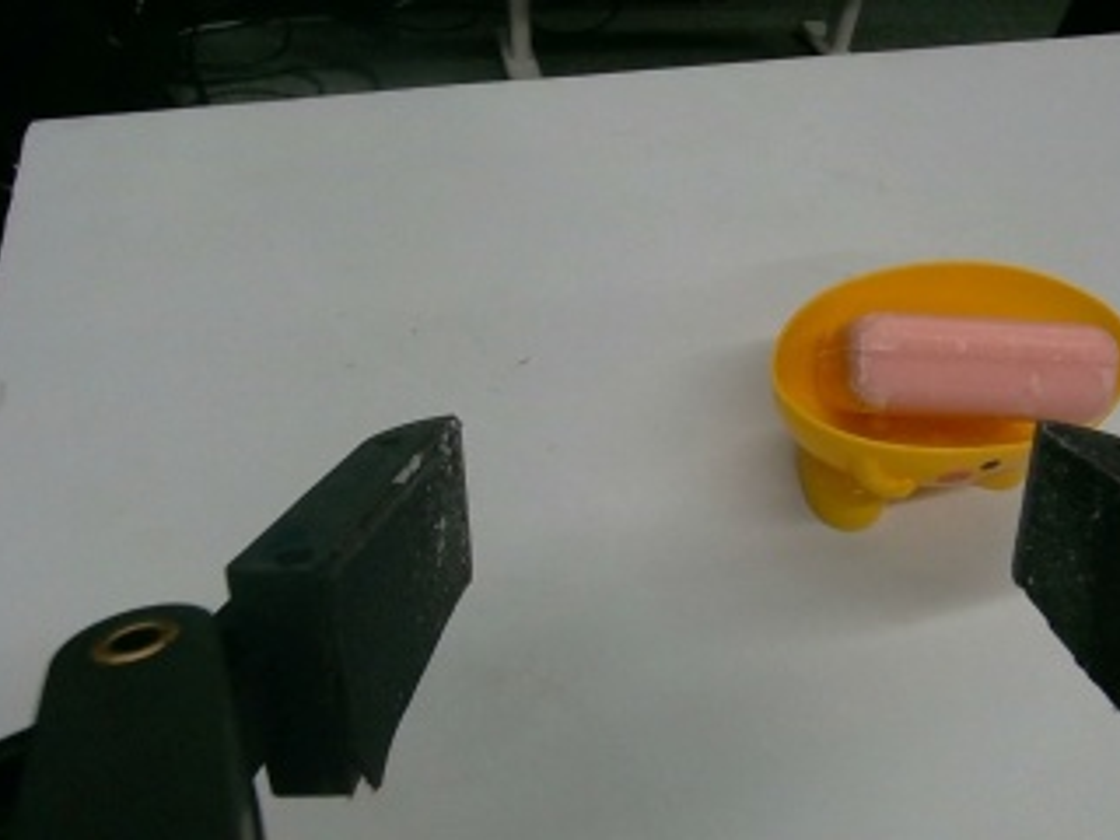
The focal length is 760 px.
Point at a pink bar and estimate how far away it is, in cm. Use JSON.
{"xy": [981, 362], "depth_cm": 20.9}
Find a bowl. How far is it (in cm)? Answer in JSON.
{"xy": [838, 435], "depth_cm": 21.1}
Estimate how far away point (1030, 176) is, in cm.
39.9
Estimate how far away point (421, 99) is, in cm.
38.0
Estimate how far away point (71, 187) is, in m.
0.317
